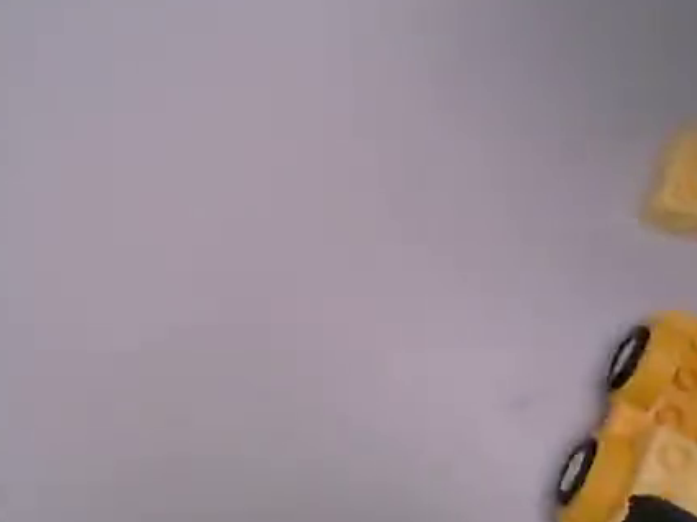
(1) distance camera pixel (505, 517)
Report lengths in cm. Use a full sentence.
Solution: The distance between the lens and pixel (505, 517) is 24.2cm.
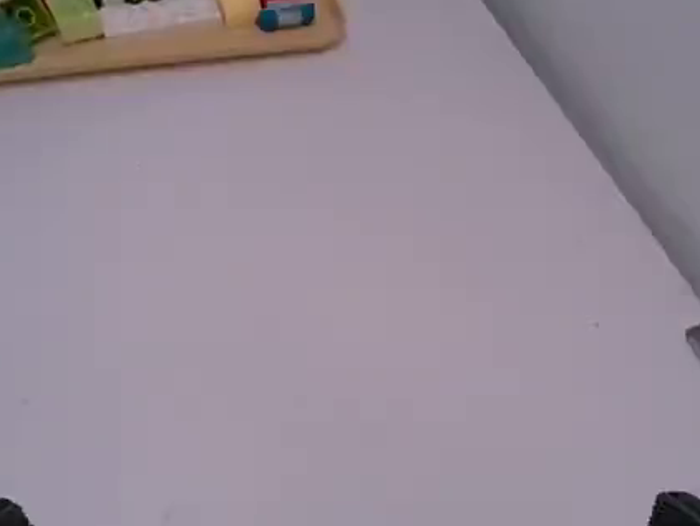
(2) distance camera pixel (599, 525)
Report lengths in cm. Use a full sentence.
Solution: The distance between the lens and pixel (599, 525) is 35.6cm.
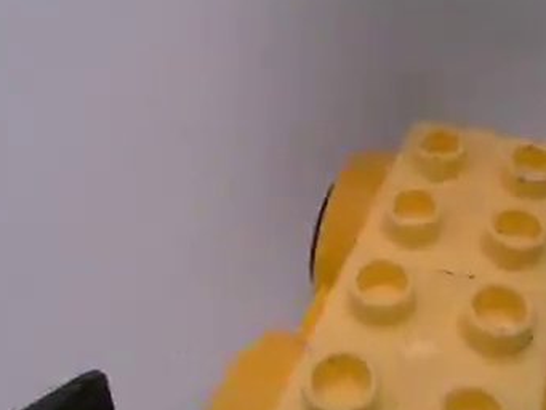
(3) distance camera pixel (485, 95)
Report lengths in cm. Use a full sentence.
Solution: The distance between the lens and pixel (485, 95) is 18.9cm.
